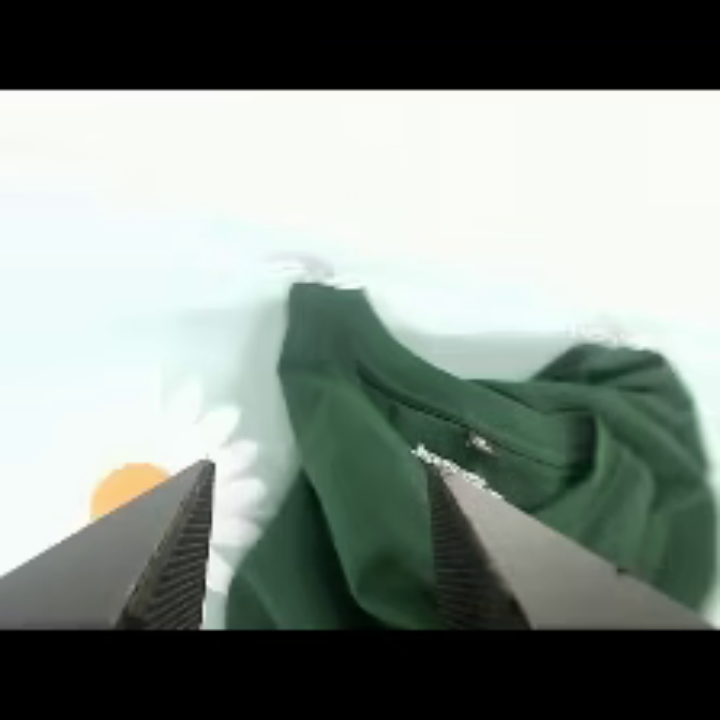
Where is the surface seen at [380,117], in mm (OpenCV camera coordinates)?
(22, -127, 383)

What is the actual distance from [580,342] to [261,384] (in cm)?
20.0

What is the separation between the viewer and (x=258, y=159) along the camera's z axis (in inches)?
13.72

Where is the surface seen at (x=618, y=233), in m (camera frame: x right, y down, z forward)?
(0.170, -0.084, 0.464)

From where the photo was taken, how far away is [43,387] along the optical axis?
0.30 meters

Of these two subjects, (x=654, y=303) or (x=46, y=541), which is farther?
(x=654, y=303)

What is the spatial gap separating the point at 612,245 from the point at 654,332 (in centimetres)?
6.2

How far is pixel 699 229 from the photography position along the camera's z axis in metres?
0.50

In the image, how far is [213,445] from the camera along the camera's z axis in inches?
13.24

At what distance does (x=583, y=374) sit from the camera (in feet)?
1.42

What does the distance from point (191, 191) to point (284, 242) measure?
4.9 cm

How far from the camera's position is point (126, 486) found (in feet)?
1.03

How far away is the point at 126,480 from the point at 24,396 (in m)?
0.05

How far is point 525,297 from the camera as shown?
428mm

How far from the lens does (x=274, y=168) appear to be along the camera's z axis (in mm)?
353

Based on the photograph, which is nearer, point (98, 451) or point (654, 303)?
point (98, 451)

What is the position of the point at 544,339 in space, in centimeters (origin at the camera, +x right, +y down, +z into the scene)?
(11.7, -1.9, 43.3)

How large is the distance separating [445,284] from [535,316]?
6.2cm

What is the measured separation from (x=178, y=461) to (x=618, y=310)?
0.28 m

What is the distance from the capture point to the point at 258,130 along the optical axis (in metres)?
0.35
